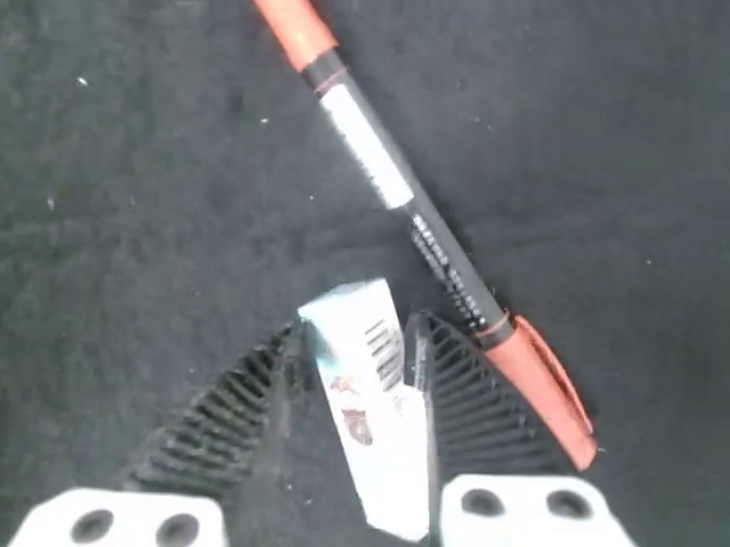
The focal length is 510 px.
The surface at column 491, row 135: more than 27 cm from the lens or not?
No
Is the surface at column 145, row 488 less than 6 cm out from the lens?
No
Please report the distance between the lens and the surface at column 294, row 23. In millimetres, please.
131 mm
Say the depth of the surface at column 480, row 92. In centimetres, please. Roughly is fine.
14 cm
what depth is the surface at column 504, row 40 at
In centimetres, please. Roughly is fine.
14 cm
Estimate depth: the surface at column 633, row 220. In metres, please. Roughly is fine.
0.15 m
